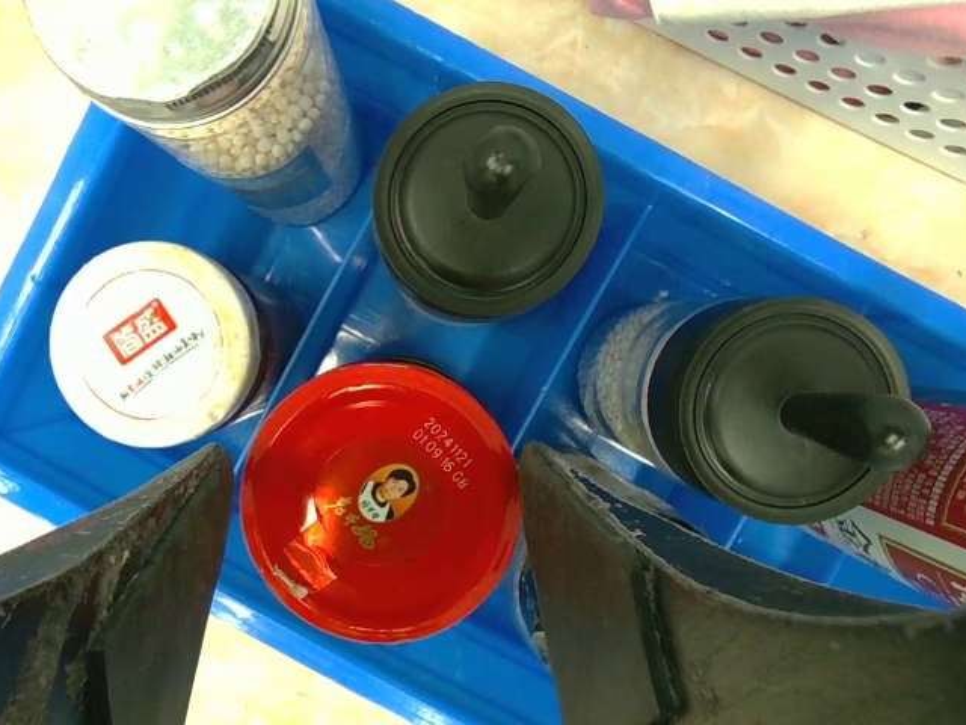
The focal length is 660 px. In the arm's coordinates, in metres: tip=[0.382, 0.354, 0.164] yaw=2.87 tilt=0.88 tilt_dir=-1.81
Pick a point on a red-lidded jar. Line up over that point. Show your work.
Red-lidded jar: at (381, 499)
Spot straight below the gripper: (375, 456)
Error right in the image ≈ 0.001 m
Error up in the image ≈ -0.009 m
Image right, in the arm's axes = (cos(yaw), sin(yaw)) = (cos(2.87), sin(2.87)) = (-0.963, 0.268)
Image up, in the arm's axes = (-sin(yaw), cos(yaw)) = (-0.268, -0.963)
Move = error right * image right + error up * image up = 0.001 * (-0.963, 0.268) + (-0.009) * (-0.268, -0.963) = (0.001, 0.009) m
New position = tip + move = (0.382, 0.354) + (0.001, 0.009) = (0.383, 0.363) m
Distance to move = sqrt(0.001^2 + 0.009^2) = 0.009 m
Lined up already (within 0.02 m)? 0.009 < 0.02, so yes
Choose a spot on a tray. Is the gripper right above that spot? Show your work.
Tray: at (696, 240)
Spot straight below the gripper: (375, 456)
Error right in the image ≈ 0.109 m
Error up in the image ≈ 0.068 m
Image right, in the arm's axes = (cos(yaw), sin(yaw)) = (cos(2.87), sin(2.87)) = (-0.963, 0.268)
Image up, in the arm's axes = (-sin(yaw), cos(yaw)) = (-0.268, -0.963)
Move = error right * image right + error up * image up = 0.109 * (-0.963, 0.268) + 0.068 * (-0.268, -0.963) = (-0.123, -0.036) m
New position = tip + move = (0.382, 0.354) + (-0.123, -0.036) = (0.259, 0.318) m
Distance to move = sqrt((-0.123)^2 + (-0.036)^2) = 0.128 m
Lined up (within 0.02 m)? 0.128 >= 0.02, so no
